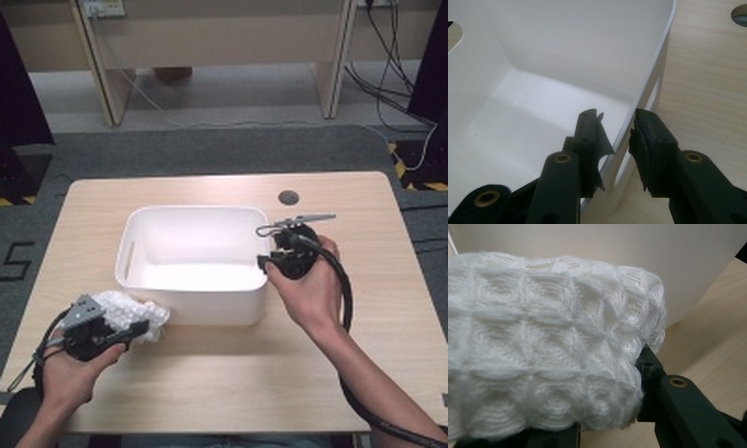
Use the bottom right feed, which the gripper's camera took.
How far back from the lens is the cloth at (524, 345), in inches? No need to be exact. 2 inches
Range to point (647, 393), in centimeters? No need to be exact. 8 centimeters
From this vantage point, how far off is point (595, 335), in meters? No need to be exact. 0.06 meters
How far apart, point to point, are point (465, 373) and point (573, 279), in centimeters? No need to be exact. 4 centimeters
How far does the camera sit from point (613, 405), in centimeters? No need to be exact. 6 centimeters
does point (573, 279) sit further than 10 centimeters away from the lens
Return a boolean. false
